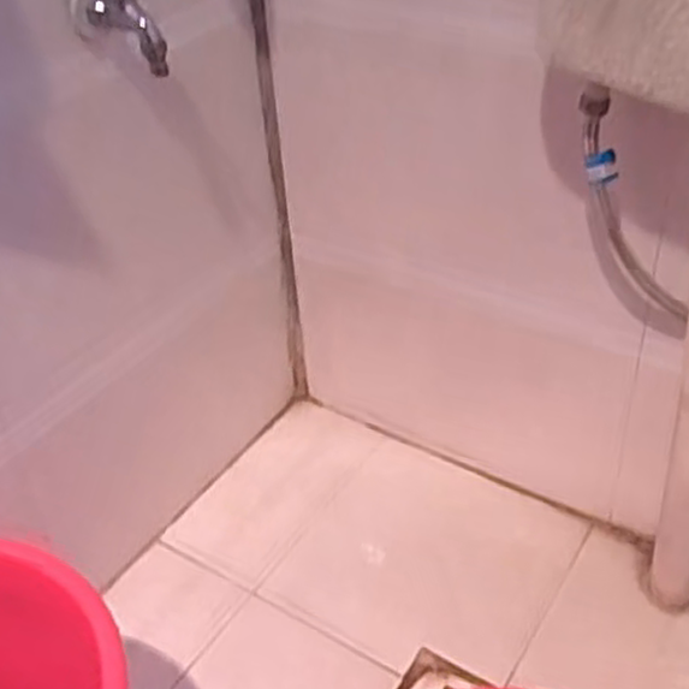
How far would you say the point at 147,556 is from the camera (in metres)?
1.109

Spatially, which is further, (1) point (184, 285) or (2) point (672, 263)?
(1) point (184, 285)

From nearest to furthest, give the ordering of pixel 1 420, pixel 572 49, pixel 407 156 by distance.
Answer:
pixel 572 49 < pixel 1 420 < pixel 407 156

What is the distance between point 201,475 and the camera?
1.181m

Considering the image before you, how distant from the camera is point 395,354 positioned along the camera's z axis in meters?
1.208

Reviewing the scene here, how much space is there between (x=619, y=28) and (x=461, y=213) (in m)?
0.369

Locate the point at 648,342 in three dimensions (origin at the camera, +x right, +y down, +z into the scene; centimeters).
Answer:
(32.1, -0.3, 93.8)

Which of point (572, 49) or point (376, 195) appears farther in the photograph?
point (376, 195)

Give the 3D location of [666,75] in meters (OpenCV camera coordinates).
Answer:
(0.238, -0.199, 0.655)

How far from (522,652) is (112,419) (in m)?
0.523

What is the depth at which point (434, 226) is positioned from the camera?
1.042 m

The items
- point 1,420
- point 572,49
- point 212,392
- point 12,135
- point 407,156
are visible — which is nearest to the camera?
point 572,49

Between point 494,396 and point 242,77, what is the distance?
1.637 feet

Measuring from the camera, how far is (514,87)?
0.851 meters

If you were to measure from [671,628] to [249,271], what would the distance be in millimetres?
654

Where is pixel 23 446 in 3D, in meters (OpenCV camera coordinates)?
(-0.313, 0.100, 0.883)

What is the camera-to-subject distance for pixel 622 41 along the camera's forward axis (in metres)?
0.661

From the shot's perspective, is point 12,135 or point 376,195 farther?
point 376,195

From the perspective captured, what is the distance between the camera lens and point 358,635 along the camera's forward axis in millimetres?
1025

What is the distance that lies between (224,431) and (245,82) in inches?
17.89

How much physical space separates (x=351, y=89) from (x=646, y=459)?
1.765 feet

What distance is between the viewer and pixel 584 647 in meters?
0.992

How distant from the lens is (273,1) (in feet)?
3.146
